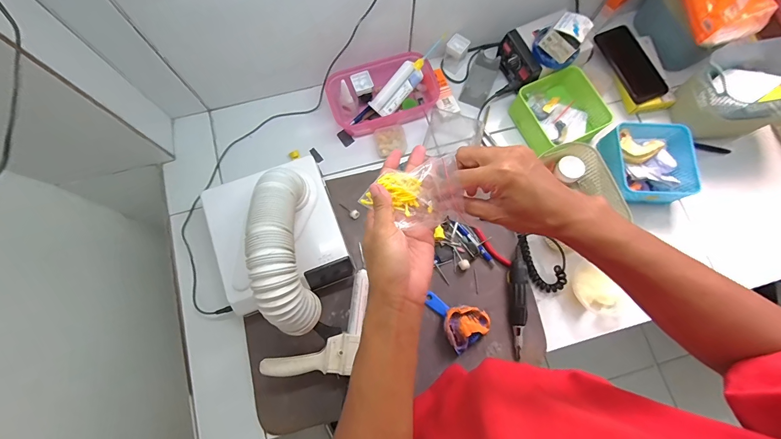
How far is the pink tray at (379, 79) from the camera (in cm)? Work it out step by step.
Opposite edges: (330, 110), (437, 78)
Physical span ≈ 20.5 cm
Apparent span = sqrt((437 - 330)^2 + (110 - 78)^2) = 112 px
Focal length ≈ 350 px
Depth = focal length * physical span / apparent span = 350 * 20.5 / 112 = 64.1 cm
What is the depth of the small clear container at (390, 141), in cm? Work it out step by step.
Opposite edges: (374, 142), (405, 136)
Physical span ≈ 5.9 cm
Apparent span = sqrt((405 - 374)^2 + (142 - 136)^2) = 32 px
Depth = focal length * physical span / apparent span = 350 * 5.9 / 32 = 64.5 cm
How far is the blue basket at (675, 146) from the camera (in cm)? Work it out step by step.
Opposite edges: (596, 148), (694, 149)
Physical span ≈ 17.6 cm
Apparent span = sqrt((694 - 596)^2 + (149 - 148)^2) = 98 px
Depth = focal length * physical span / apparent span = 350 * 17.6 / 98 = 62.9 cm
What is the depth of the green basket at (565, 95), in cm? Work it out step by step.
Opposite edges: (521, 136), (597, 90)
Physical span ≈ 16.6 cm
Apparent span = sqrt((597 - 521)^2 + (136 - 90)^2) = 89 px
Depth = focal length * physical span / apparent span = 350 * 16.6 / 89 = 65.3 cm
